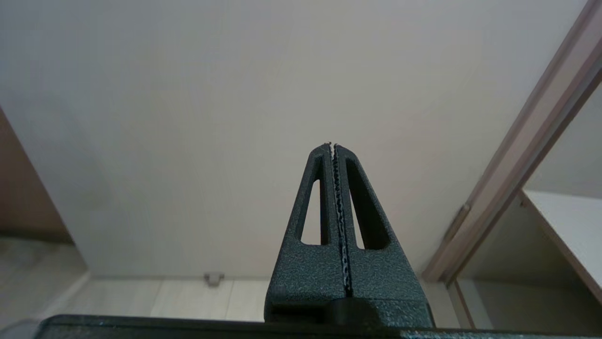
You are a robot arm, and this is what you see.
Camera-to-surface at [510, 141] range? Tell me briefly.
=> Somewhere near 0.563 metres.
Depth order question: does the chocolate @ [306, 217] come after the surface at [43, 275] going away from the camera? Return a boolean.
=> This photo doesn't show any chocolate.
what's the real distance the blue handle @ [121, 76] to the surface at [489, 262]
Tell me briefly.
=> I can't find the blue handle in this picture.
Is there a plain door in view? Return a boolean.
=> true
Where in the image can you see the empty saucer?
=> There isn't an empty saucer in this view.
